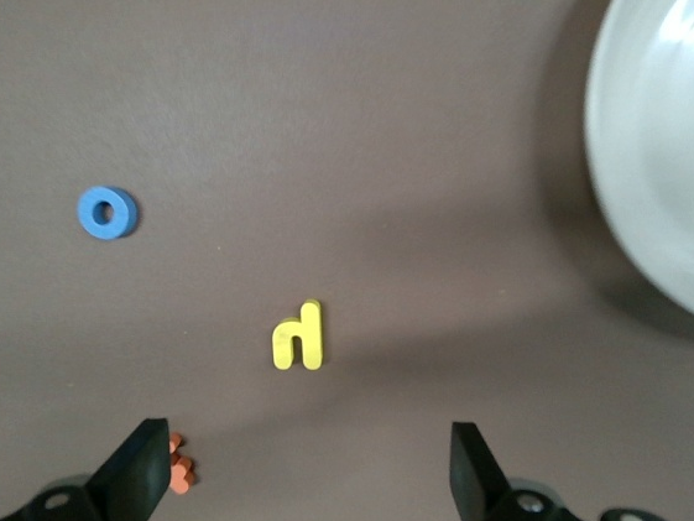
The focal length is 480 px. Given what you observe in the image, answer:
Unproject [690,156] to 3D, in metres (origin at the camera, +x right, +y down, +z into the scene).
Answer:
(0.147, -0.045, 0.203)

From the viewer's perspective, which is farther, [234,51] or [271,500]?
[271,500]

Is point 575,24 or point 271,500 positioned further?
point 271,500

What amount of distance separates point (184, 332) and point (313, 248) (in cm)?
8.0

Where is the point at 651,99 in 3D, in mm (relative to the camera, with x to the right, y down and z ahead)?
(128, -68, 199)

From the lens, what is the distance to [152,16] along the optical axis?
8.47 inches

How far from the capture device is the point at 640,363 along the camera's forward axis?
227 mm

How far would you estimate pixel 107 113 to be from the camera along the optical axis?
0.737 feet

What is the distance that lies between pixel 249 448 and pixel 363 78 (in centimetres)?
19.4

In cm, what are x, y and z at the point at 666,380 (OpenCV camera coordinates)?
(15.3, 5.7, 22.8)

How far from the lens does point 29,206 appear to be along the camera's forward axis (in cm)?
23.6

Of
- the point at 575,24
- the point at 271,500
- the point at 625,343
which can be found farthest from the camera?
the point at 271,500

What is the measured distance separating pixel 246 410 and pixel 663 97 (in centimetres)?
24.1

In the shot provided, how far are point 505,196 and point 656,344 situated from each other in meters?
0.102

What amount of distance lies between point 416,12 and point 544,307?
14.6cm

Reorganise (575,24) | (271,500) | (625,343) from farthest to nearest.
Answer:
1. (271,500)
2. (625,343)
3. (575,24)

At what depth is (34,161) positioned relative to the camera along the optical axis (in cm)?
23.2

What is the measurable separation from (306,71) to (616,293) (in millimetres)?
176

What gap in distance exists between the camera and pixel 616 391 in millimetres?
231

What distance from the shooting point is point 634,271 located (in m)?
0.219

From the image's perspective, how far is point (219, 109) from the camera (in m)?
0.221

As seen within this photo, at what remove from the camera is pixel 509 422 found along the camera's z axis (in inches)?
9.37
